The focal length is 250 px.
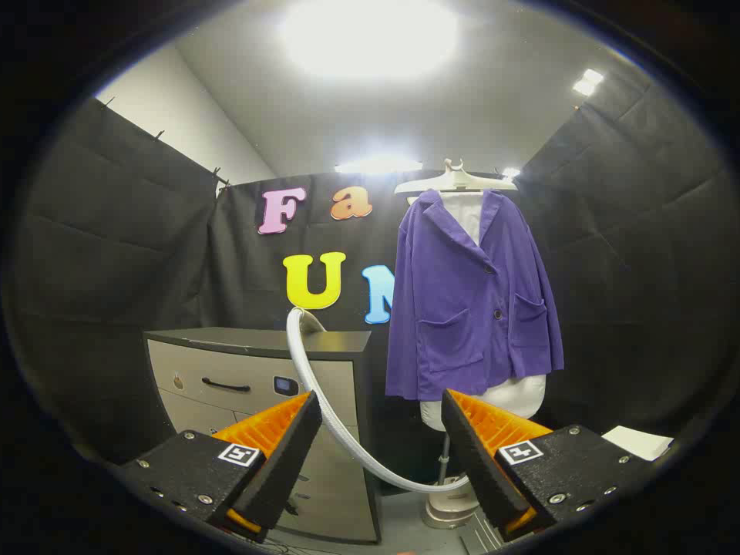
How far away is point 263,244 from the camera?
126.6 cm

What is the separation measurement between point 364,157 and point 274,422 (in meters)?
3.402

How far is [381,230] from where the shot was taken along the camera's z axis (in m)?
1.276

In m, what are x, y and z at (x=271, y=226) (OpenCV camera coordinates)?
(-0.541, -0.326, 1.294)

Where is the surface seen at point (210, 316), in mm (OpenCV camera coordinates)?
(-819, 218, 1098)

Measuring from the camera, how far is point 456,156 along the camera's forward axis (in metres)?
2.811

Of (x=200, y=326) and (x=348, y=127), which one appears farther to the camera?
(x=348, y=127)

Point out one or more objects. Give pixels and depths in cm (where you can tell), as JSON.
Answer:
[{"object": "thin metal pole", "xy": [444, 455]}, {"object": "white plastic hanger", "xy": [455, 181]}, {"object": "white dress form", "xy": [519, 397], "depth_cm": 45.9}, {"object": "flat white sheet", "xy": [638, 442]}, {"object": "pale ribbed steamer hose", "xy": [318, 385]}, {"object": "dark handle", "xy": [234, 388], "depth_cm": 36.8}]

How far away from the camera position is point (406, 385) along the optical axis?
558mm

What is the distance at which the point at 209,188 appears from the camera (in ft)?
4.058

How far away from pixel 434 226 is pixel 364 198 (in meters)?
0.830

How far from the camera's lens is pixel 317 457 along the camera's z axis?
351 mm

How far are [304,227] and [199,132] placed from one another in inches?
55.78

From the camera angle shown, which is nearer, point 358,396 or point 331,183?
point 358,396

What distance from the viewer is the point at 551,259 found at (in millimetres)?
970

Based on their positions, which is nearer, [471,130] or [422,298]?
[422,298]

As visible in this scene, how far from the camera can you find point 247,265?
121.0cm

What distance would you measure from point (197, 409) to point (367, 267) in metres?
1.000
